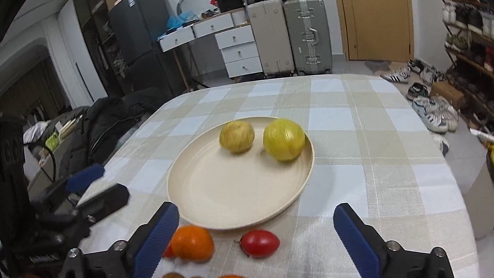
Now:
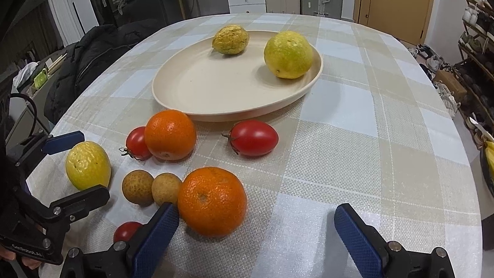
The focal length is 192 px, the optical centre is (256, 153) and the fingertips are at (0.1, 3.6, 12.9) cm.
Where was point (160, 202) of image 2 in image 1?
out of view
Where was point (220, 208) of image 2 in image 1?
out of view
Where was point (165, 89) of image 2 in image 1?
[179, 190]
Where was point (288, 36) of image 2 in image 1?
[282, 126]
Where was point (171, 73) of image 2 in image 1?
[182, 172]
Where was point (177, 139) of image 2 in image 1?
[200, 251]
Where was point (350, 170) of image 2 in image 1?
[342, 256]
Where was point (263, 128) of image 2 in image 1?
[267, 235]
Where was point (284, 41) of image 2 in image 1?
[280, 132]
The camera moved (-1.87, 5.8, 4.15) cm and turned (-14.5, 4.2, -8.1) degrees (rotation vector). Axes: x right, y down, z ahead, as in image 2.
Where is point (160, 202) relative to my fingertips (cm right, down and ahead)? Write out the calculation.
In image 1: out of view, so can't triangulate
Depth ≈ 12.8 cm
Right of the camera ≈ -7.2 cm
Down from the camera ≈ 3.7 cm
Offset = (right, down, depth) - fingertips = (-7.2, 3.7, 12.8) - (0.1, 3.6, 12.9) = (-7.3, 0.1, -0.1) cm
Is that point where the fingertips would close? no
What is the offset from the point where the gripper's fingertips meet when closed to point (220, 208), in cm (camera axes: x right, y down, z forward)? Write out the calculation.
In image 1: out of view, so can't triangulate
Depth ≈ 10.4 cm
Right of the camera = (x - centre x) * depth / focal length = (220 - 256) * 10.4 / 192 = -2.0 cm
Down from the camera = (y - centre y) * depth / focal length = (208 - 153) * 10.4 / 192 = 3.0 cm
Offset = (right, down, depth) - fingertips = (-2.0, 3.0, 10.4) - (0.1, 3.6, 12.9) = (-2.1, -0.6, -2.5) cm
Is that point where the fingertips would close? maybe
